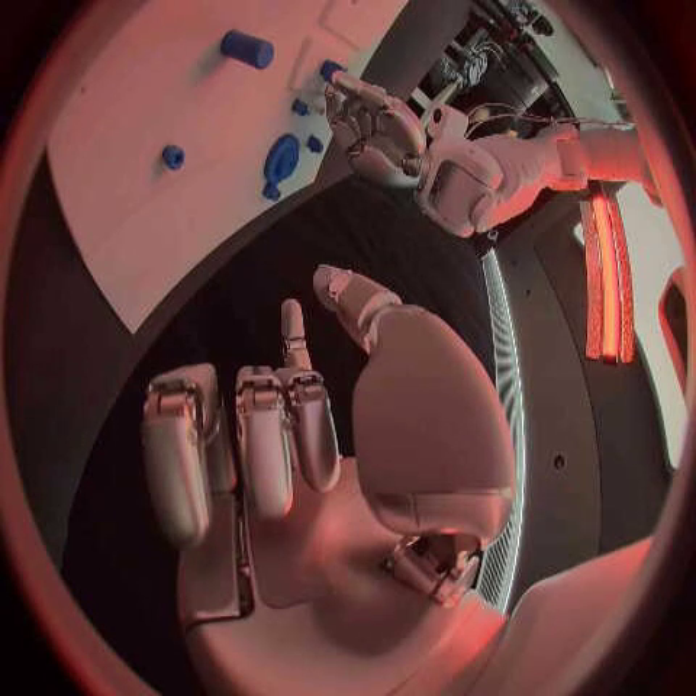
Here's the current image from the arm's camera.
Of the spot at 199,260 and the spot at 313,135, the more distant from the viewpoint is the spot at 313,135.
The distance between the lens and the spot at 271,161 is 19 cm.
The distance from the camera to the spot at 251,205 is 23 cm.
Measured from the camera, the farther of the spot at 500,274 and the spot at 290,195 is the spot at 500,274.
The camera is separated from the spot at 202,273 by 23 cm.
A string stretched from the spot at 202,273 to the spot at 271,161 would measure 16 cm.
